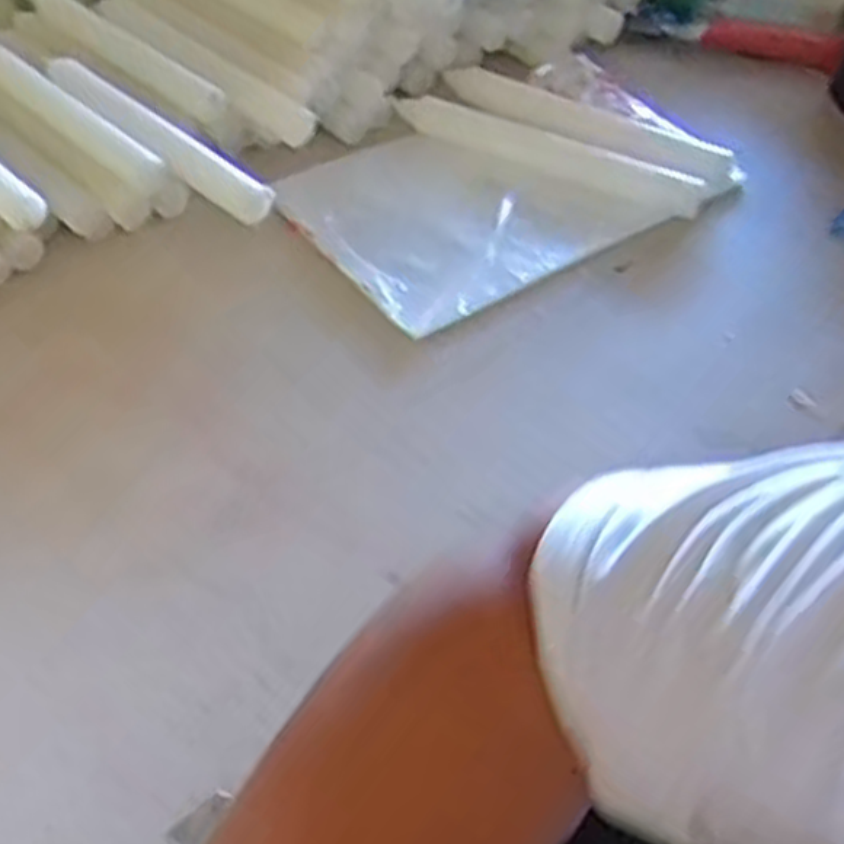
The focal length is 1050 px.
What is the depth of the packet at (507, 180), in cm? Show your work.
Edges: (275, 189), (743, 174)
True size ≈ 28.1 cm
Size in pixels = √((743 − 275)² + (189 − 174)²) = 468 px
Depth = focal length × true size / size in pixels = 1050 × 28.1 / 468 = 63.0 cm
